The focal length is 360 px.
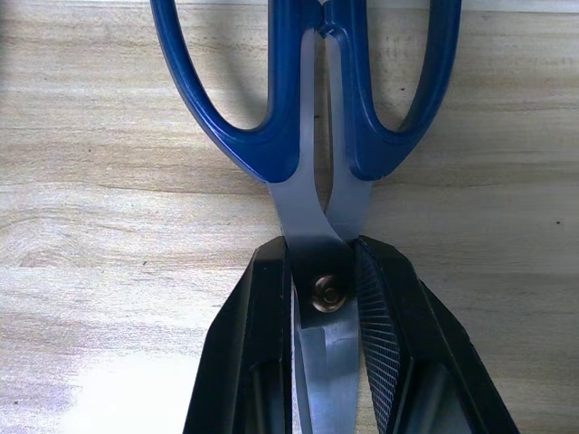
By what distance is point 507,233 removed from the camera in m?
0.111

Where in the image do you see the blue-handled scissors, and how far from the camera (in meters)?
[308, 108], 0.087 meters

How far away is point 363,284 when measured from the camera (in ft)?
0.280

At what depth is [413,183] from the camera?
0.110 m

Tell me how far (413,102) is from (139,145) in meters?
0.082

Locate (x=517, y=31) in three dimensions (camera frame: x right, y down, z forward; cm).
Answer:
(7.3, -6.0, 11.3)

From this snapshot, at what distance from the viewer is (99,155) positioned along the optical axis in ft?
0.362

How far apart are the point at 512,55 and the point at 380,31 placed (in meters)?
0.045

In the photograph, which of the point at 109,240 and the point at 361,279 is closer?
the point at 361,279

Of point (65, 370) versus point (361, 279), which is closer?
point (361, 279)

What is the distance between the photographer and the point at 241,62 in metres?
0.106

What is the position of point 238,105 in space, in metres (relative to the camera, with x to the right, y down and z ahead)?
(-0.015, -0.033, 0.104)

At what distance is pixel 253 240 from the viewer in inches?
4.18

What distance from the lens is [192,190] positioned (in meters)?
0.108

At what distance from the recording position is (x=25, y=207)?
110mm

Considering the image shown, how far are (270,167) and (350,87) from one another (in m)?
0.027

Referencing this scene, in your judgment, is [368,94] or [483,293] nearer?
[368,94]

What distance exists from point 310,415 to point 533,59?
129 mm
